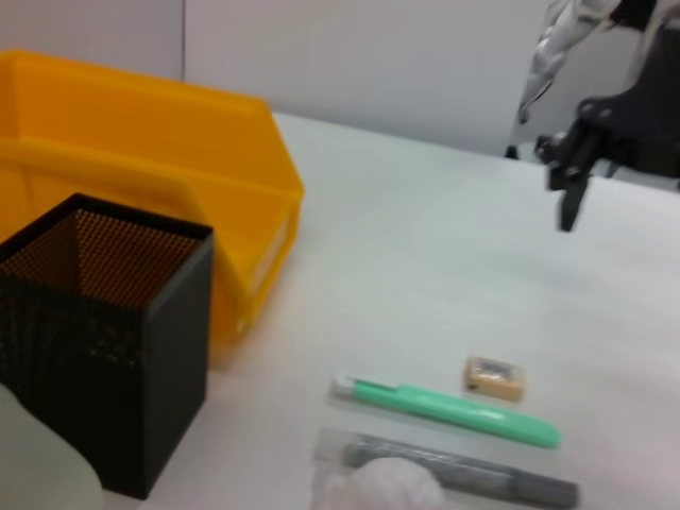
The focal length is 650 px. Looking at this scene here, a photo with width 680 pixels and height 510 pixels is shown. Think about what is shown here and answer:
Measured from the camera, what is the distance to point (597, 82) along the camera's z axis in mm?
2222

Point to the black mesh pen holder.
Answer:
(107, 340)

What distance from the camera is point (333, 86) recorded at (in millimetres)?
786

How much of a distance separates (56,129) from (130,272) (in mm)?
199

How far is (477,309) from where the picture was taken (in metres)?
0.472

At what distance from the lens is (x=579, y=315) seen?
48.4cm

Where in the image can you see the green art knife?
(446, 410)

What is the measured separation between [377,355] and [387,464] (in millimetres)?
138

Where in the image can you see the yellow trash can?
[139, 159]

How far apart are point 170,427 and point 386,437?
116 mm

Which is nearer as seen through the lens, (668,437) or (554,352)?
(668,437)

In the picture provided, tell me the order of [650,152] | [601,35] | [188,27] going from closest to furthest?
[650,152] < [188,27] < [601,35]

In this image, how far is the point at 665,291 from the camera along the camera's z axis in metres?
0.530

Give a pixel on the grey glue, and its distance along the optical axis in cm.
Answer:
[468, 474], 32.2 cm

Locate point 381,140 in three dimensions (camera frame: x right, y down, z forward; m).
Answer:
(0.057, -0.135, 0.744)

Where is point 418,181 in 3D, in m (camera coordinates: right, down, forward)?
(0.087, -0.078, 0.658)

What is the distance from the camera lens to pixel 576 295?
0.506 meters

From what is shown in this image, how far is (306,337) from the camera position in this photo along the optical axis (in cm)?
41.9

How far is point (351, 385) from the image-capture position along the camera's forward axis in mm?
365

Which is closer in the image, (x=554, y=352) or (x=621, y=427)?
(x=621, y=427)

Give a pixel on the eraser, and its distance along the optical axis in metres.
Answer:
[494,376], 0.387 metres

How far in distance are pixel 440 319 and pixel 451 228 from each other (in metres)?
0.143
